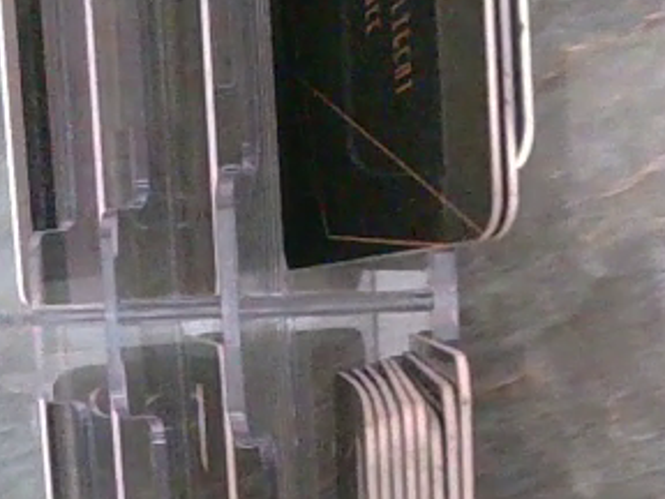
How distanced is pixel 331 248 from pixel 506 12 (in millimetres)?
44

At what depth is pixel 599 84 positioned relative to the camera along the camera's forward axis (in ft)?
0.565

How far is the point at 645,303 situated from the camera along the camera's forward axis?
0.168 meters

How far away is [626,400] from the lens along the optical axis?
0.168 meters

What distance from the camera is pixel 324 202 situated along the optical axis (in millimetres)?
110

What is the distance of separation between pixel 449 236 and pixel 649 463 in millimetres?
108

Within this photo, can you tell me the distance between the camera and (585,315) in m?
0.171

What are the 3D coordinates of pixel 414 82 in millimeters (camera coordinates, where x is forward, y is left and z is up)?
(86, -8, 15)

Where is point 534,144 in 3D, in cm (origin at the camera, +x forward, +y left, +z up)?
(17.5, -3.9, 2.0)

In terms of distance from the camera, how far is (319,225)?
0.112 metres

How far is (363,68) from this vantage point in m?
0.097

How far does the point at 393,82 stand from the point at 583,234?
93mm

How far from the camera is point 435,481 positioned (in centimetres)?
6.2
